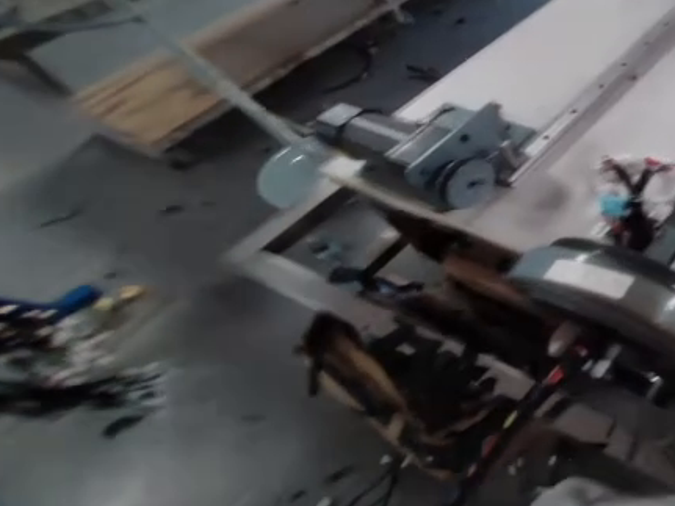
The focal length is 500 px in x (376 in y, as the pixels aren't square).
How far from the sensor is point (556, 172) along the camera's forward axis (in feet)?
2.096

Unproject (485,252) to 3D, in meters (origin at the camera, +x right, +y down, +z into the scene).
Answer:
(0.208, 0.004, 0.790)

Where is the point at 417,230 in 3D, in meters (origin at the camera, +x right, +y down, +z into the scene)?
(0.119, -0.047, 0.883)

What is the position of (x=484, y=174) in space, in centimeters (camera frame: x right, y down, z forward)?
(16.1, -12.6, 61.6)

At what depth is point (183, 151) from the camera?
237.1 cm

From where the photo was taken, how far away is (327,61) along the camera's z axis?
255.7 cm

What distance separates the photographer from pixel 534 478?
1.203 meters

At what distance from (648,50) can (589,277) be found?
2.078 feet

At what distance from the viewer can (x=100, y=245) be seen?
8.213ft

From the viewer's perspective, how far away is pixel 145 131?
243.6 centimetres

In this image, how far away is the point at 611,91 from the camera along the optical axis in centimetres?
66.8

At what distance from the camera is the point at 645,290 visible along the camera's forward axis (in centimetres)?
33.9

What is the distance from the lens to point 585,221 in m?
0.582

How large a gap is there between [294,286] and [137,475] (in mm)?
1303

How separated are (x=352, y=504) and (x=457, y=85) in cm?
126.6
